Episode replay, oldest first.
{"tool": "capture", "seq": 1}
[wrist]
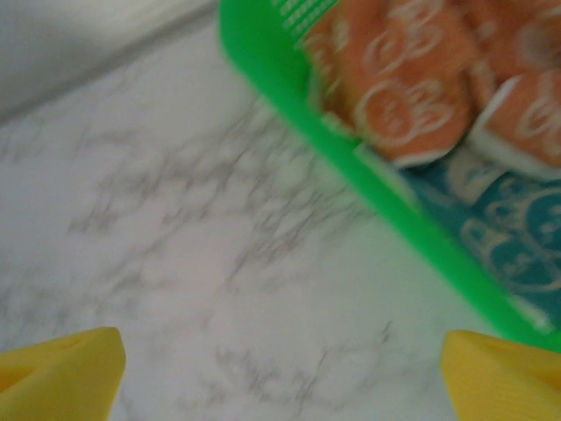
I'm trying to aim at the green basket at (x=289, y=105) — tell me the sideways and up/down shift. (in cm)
The in-plane displacement between the gripper axis and the green basket at (x=289, y=105) amounts to 0.4 cm right and 4.3 cm up.
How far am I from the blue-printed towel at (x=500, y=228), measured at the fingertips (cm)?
The gap between the jaw tips and the blue-printed towel at (x=500, y=228) is about 21.6 cm.
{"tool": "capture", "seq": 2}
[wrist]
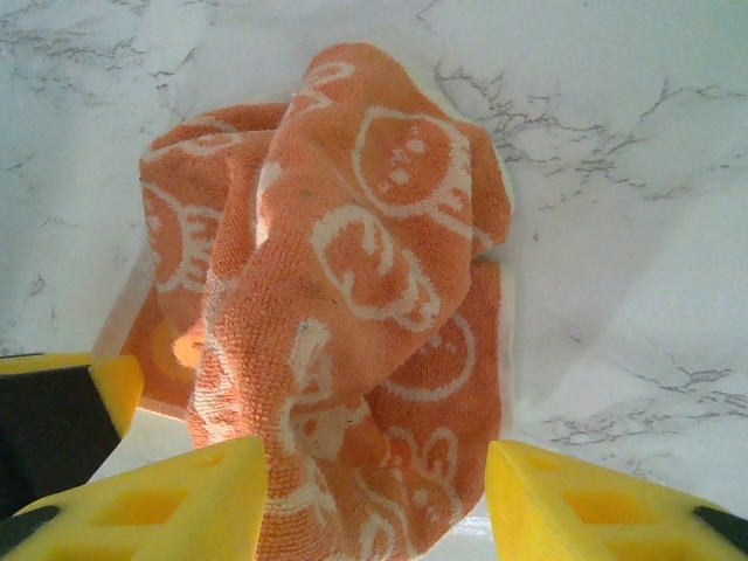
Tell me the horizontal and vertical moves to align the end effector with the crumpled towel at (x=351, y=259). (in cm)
Along its own axes, the gripper should go toward the crumpled towel at (x=351, y=259) by 0.8 cm left and 2.2 cm up.
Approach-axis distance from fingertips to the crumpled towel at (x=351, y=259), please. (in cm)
In the pointing direction, the distance still to close between the jaws and the crumpled towel at (x=351, y=259) is 5.7 cm.
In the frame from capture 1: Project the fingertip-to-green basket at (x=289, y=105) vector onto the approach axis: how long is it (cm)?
Ignoring sideways offset, the green basket at (x=289, y=105) is ahead of the fingertips along the gripper's pointing direction by 15.5 cm.
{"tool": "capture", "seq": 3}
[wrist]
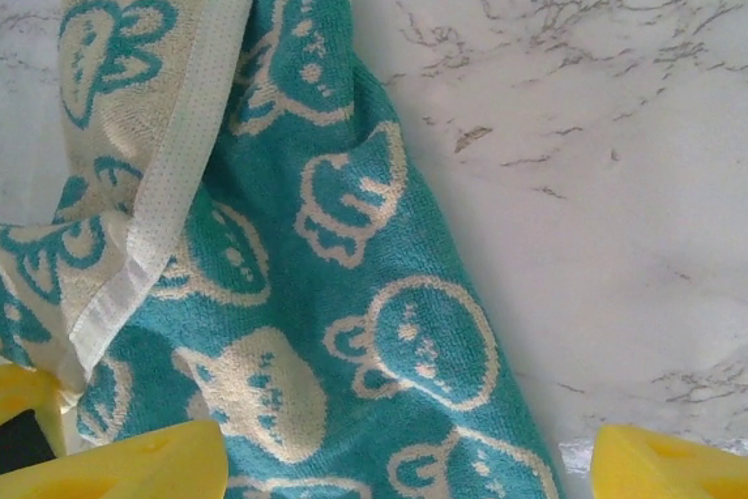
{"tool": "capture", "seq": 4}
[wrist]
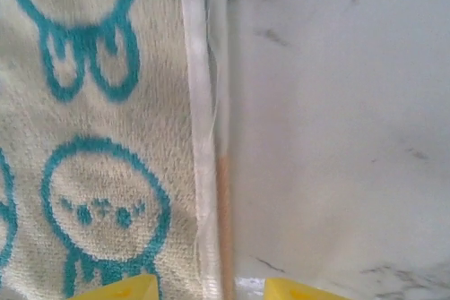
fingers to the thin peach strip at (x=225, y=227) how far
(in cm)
From the end effector fingertips to the thin peach strip at (x=225, y=227) it is 2.6 cm.
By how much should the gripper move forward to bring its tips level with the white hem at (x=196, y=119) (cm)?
The forward distance from the fingertips along the tool axis to the white hem at (x=196, y=119) is 3.8 cm.
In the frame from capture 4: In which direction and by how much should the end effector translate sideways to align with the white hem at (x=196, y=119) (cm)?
The TCP must translate sideways to align with the white hem at (x=196, y=119), by 0.5 cm left.
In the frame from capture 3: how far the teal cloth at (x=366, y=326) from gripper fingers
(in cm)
The straight-line distance between the gripper tips and the teal cloth at (x=366, y=326) is 9.3 cm.
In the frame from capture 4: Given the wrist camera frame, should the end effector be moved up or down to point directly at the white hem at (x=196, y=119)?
To aim directly at the white hem at (x=196, y=119), the end effector must shift, in its own camera frame, up.
